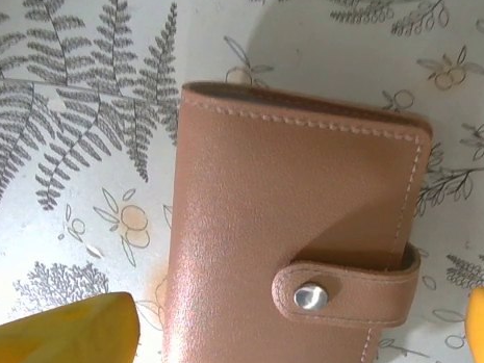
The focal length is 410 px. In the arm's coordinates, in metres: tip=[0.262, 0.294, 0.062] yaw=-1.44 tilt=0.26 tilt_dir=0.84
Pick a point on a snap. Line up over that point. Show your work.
Snap: at (310, 295)
Going straight down, the gripper lands at: (316, 260)
Error right in the image: about -0.001 m
Error up in the image: about -0.011 m
Image right, in the arm's axes = (cos(yaw), sin(yaw)) = (cos(-1.44), sin(-1.44)) = (0.130, -0.991)
Image up, in the arm's axes = (-sin(yaw), cos(yaw)) = (0.991, 0.130)
Move = error right * image right + error up * image up = -0.001 * (0.130, -0.991) + (-0.011) * (0.991, 0.130) = (-0.011, 0.000) m
Target = tip + move = (0.262, 0.294) + (-0.011, 0.000) = (0.251, 0.294) m
Length of the move = sqrt((-0.011)^2 + 0.000^2) = 0.011 m
Lined up already (within 0.02 m)? 0.011 < 0.02, so yes
